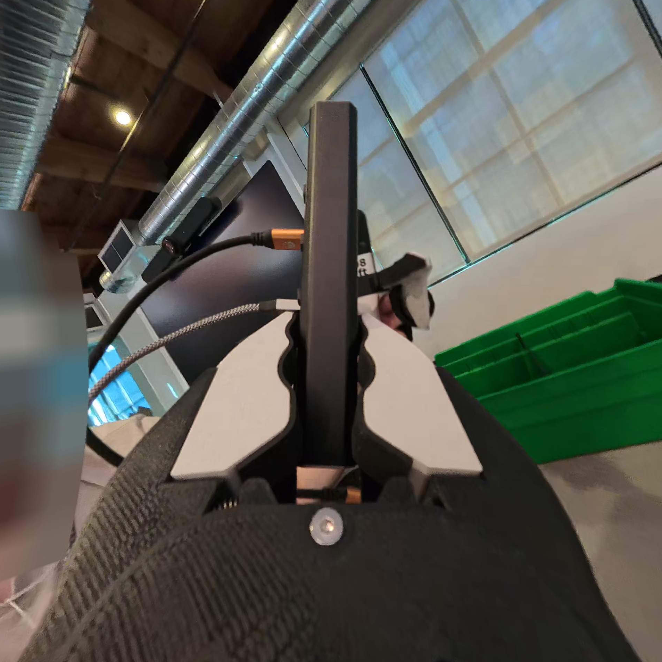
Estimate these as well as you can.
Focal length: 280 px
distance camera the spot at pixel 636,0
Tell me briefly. Maybe 1.79 m.
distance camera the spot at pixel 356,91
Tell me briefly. Maybe 2.57 m.
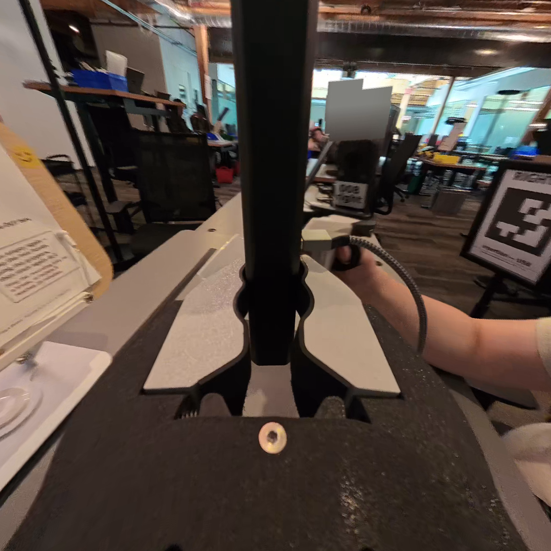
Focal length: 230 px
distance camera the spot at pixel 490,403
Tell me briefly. Maybe 0.55 m.
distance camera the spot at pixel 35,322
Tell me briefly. Maybe 0.26 m.
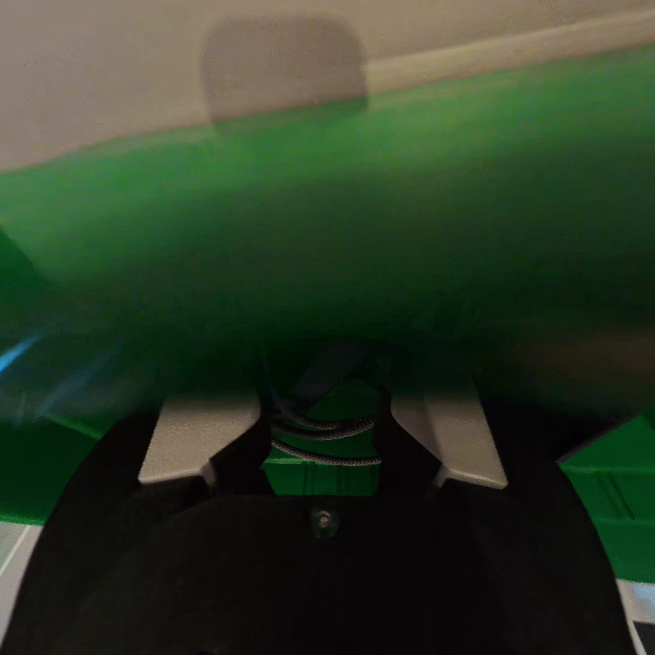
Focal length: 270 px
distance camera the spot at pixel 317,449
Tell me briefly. Maybe 0.18 m.
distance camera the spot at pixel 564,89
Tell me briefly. Maybe 0.08 m.
